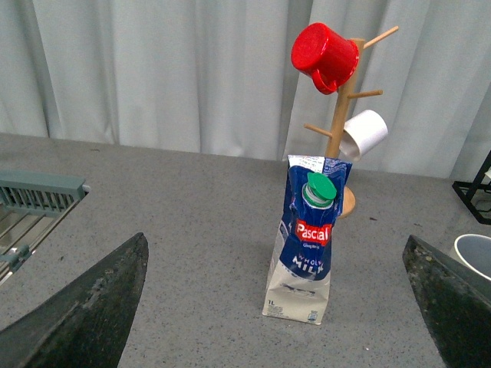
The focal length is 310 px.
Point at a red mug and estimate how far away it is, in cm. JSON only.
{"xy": [326, 57], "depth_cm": 39.9}
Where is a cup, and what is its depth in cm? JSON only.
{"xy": [365, 129], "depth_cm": 51.7}
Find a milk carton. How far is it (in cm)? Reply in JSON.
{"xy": [299, 276], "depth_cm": 30.8}
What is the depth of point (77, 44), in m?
0.63
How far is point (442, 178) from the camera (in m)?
0.71
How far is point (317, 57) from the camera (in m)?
0.40
